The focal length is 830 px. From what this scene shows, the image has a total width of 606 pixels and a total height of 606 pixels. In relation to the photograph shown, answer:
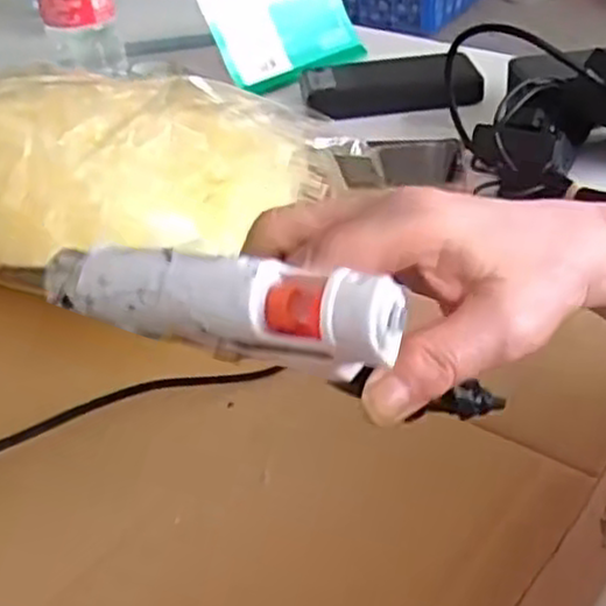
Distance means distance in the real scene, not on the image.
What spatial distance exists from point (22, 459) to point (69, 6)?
49.3 cm

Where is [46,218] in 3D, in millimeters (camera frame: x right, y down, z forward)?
(-137, -46, 473)

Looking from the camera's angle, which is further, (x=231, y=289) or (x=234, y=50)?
(x=234, y=50)

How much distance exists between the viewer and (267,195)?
52.1 cm

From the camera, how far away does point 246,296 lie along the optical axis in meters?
0.226

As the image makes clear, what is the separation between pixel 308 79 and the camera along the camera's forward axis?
2.447 ft

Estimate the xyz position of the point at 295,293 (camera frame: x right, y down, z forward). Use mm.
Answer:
(-2, -3, 235)

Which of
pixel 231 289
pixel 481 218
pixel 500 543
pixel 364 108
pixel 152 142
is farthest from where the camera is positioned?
pixel 364 108

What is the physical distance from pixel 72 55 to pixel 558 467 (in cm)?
61.9

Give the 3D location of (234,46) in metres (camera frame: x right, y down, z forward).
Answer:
(-0.059, -0.231, 0.757)

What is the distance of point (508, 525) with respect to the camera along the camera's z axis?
1.182 ft

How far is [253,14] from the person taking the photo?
0.750 meters

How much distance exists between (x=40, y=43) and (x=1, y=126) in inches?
17.92

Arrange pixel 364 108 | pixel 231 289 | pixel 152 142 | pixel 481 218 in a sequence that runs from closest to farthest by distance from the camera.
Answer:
pixel 231 289 < pixel 481 218 < pixel 152 142 < pixel 364 108

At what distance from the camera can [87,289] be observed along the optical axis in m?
0.245

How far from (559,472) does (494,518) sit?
0.128 ft

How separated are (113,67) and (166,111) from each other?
35.2 cm

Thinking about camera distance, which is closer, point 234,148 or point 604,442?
point 604,442

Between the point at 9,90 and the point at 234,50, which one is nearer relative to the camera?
the point at 9,90

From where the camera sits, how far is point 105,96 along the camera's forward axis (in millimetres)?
546

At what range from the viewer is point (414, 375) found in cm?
25.8

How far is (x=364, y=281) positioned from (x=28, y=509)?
244mm

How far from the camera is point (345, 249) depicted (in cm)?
26.5
